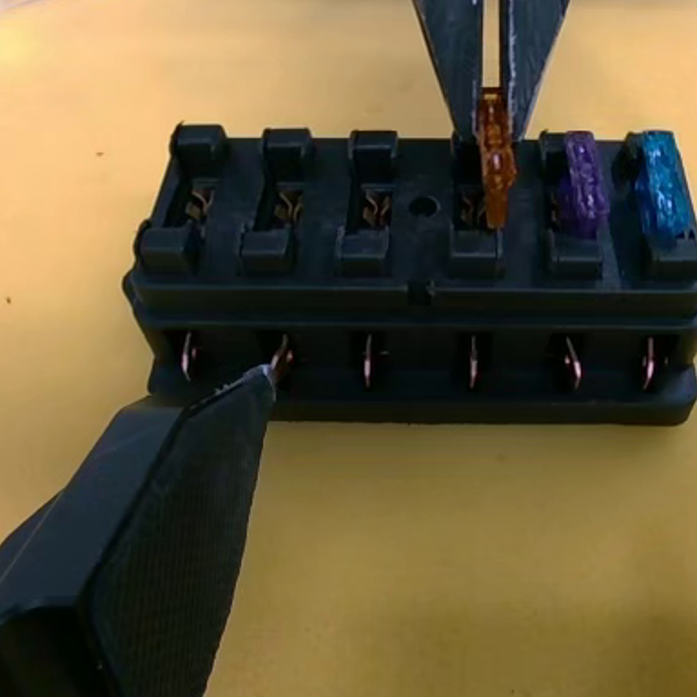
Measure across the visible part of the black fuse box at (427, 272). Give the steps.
Real size ≈ 5.0 cm
Edges: (424, 422), (430, 141)
Apparent size = √((430 - 424)² + (422 - 141)²) = 281 px
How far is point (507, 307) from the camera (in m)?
0.112
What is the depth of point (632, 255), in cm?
11.4
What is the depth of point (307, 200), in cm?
12.1
